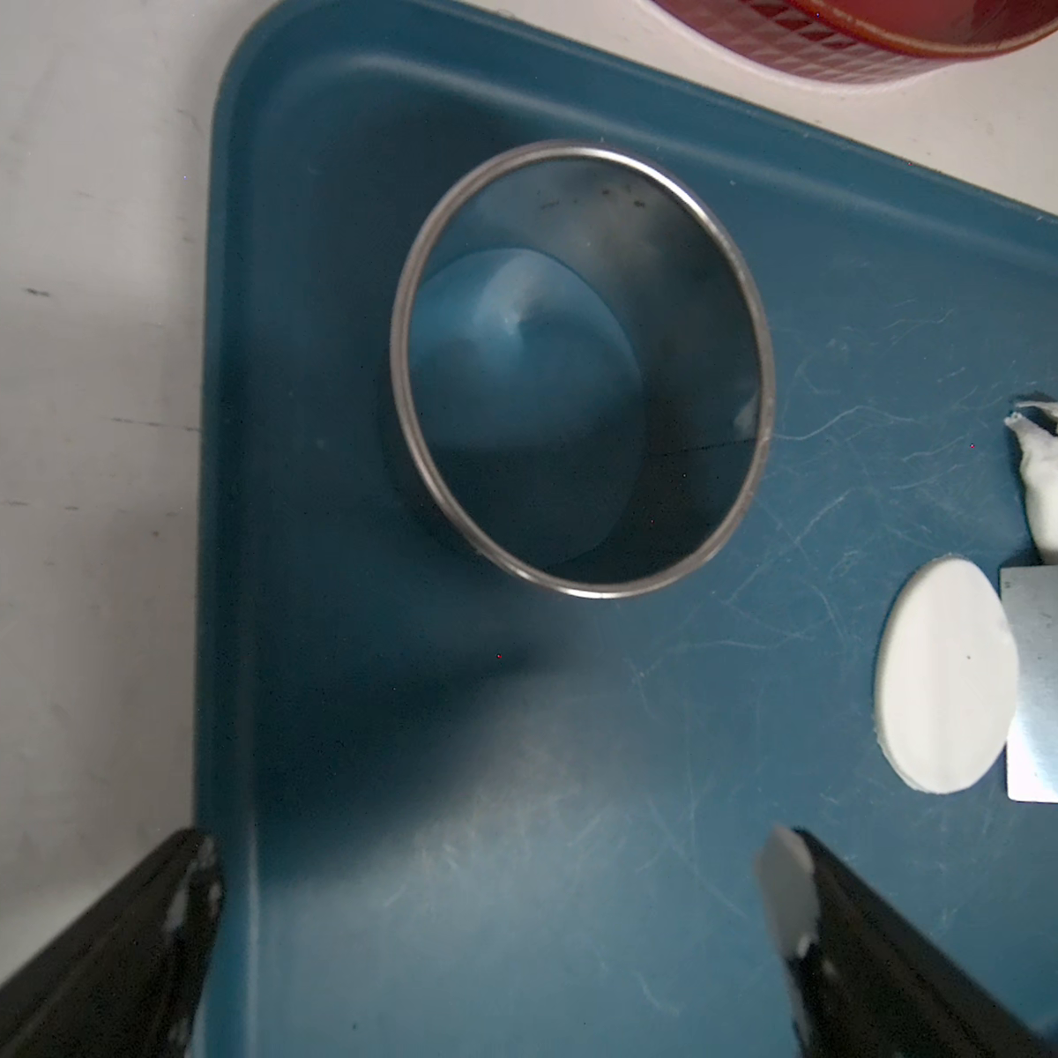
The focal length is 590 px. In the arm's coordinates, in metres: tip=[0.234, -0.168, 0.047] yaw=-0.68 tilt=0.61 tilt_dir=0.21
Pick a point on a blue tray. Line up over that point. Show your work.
Blue tray: pixel (500, 773)
Where the gripper would land: (435, 769)
Gap right in the image ≈ 0.015 m
Gap up in the image ≈ -0.003 m
Image right, in the arm's axes = (cos(yaw), sin(yaw)) = (cos(-0.68), sin(-0.68)) = (0.778, -0.629)
Image up, in the arm's axes = (-sin(yaw), cos(yaw)) = (0.629, 0.778)
Move = gap right · image right + gap up · image up = 0.015 · (0.778, -0.629) + (-0.003) · (0.629, 0.778) = (0.010, -0.012) m
New position = tip + move = (0.234, -0.168) + (0.010, -0.012) = (0.244, -0.180) m
Distance to move = √(0.010² + (-0.012)²) = 0.016 m
Lined up to begin with (within 0.02 m)? 0.016 < 0.02, so yes
